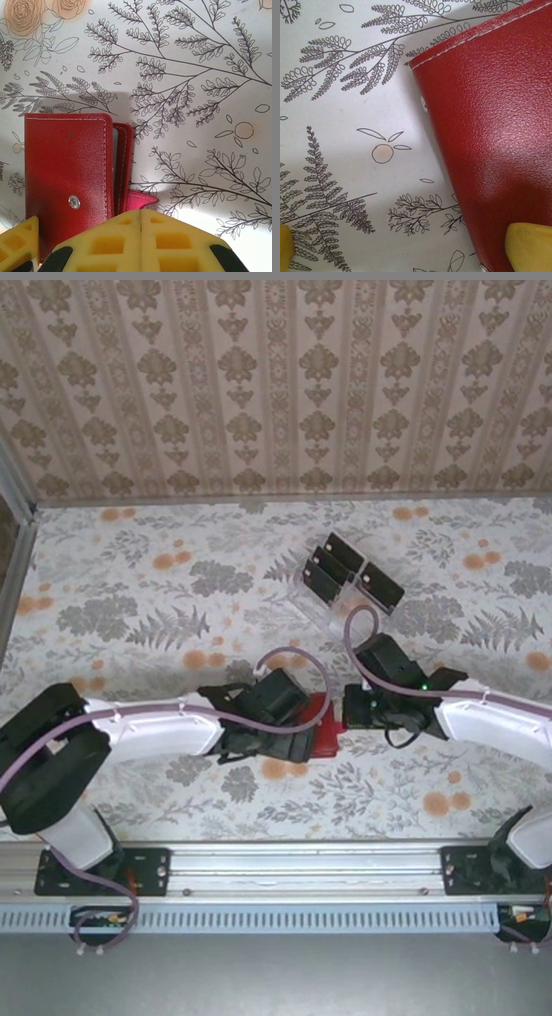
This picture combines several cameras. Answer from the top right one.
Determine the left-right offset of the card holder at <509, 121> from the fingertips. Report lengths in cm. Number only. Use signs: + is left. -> -3.5
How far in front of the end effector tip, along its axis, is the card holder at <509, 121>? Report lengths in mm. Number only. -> 7
